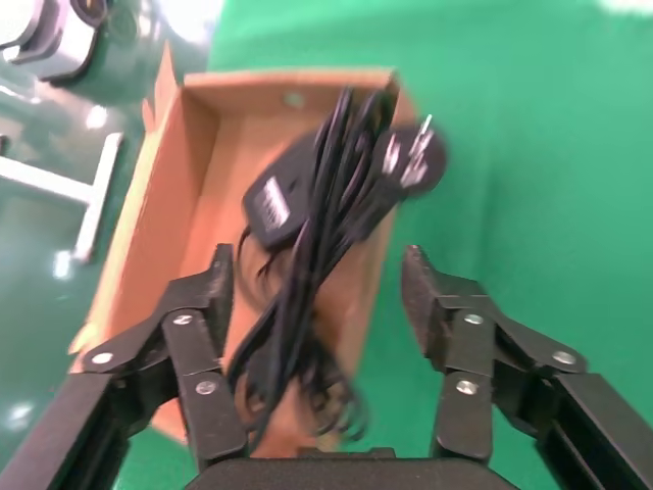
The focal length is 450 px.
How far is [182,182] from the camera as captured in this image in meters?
0.35

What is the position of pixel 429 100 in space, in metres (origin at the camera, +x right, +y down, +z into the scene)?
(0.073, -0.104, 0.328)

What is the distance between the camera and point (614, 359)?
248mm

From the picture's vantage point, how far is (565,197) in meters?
0.28

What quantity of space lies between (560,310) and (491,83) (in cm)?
15.9

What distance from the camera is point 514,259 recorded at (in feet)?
0.92

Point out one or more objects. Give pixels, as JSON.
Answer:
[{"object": "mouse", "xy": [271, 205]}]

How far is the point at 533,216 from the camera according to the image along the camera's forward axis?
0.28 meters

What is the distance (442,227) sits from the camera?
30.0 centimetres

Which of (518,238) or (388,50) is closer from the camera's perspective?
(518,238)

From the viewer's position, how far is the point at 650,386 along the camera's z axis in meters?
0.24

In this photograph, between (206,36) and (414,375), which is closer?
(414,375)

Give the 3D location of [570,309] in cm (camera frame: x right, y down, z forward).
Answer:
(13.8, 3.7, 26.1)

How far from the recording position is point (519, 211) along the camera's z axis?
0.937ft

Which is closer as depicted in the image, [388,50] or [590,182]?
[590,182]

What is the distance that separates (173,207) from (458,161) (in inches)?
8.55

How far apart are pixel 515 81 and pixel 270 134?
0.584 ft

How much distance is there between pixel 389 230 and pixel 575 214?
0.11 metres
